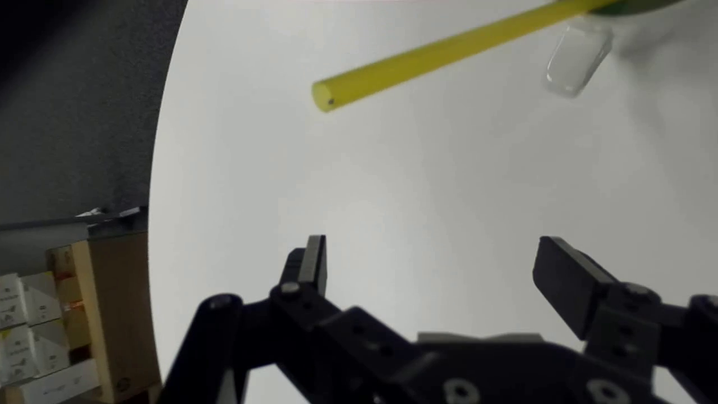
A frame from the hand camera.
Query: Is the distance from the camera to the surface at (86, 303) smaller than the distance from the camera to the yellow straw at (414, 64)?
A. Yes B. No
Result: B
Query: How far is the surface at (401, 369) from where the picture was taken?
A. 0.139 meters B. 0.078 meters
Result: B
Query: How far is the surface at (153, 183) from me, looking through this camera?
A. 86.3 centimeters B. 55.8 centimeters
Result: B
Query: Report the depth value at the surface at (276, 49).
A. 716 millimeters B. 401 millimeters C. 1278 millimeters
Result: B
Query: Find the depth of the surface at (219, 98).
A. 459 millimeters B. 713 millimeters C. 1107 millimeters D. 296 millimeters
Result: A
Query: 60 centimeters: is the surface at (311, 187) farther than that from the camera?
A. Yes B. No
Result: B
